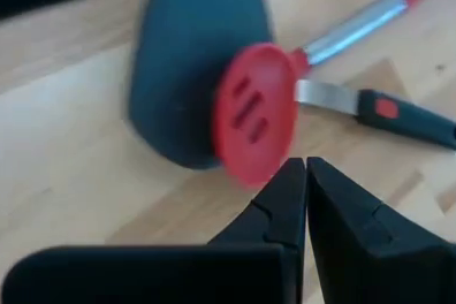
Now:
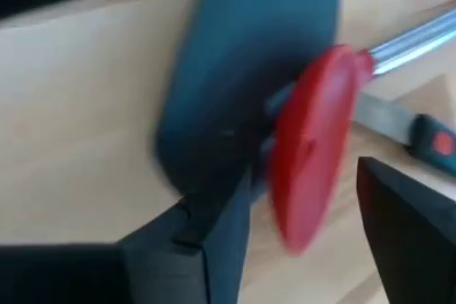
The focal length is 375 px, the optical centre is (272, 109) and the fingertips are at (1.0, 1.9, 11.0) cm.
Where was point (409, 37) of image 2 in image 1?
[337, 32]
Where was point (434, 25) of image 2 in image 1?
[358, 19]
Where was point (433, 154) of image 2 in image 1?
[382, 120]
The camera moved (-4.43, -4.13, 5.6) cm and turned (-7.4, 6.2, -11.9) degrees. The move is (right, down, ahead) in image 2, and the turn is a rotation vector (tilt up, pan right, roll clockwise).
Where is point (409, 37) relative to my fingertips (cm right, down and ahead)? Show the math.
Same point in image 1: (337, 32)
Lens distortion: small
Without the rotation = (337, 32) rotated by (7.4, -6.2, 11.9) degrees = (317, -7)
Disparity in x = 317 - 409 = -92 px
Pixels from centre = 317 - 272 = 45 px
Depth = (focal length × move right - pixels from centre × move ahead) / disparity = (375 × (-4.43) - 45 × 5.6) / (-92) = (-1661.25 - 252) / (-92) = -1913.25 / (-92) = 20.8 cm
Right of the camera = (x - centre x) × depth / focal length = (409 - 272) × 20.8 / 375 = 7.6 cm
Down from the camera = (y - centre y) × depth / focal length = (37 - 109) × 20.8 / 375 = -4.0 cm
Offset = (right, down, depth) - fingertips = (7.6, -4.0, 20.8) - (1.0, 1.9, 11.0) = (6.6, -5.9, 9.8) cm
Would closing now pinch that exact spot? no
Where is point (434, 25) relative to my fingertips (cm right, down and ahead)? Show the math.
Same point in image 1: (358, 19)
Lens distortion: small
Without the rotation = (358, 19) rotated by (7.4, -6.2, 11.9) degrees = (341, -15)
Disparity in x = 341 - 434 = -93 px
Pixels from centre = 341 - 272 = 69 px
Depth = (focal length × move right - pixels from centre × move ahead) / disparity = (375 × (-4.43) - 69 × 5.6) / (-93) = (-1661.25 - 386.4) / (-93) = -2047.65 / (-93) = 22.0 cm
Right of the camera = (x - centre x) × depth / focal length = (434 - 272) × 22.0 / 375 = 9.5 cm
Down from the camera = (y - centre y) × depth / focal length = (25 - 109) × 22.0 / 375 = -4.9 cm
Offset = (right, down, depth) - fingertips = (9.5, -4.9, 22.0) - (1.0, 1.9, 11.0) = (8.5, -6.8, 11.0) cm
Would closing now pinch that exact spot? no
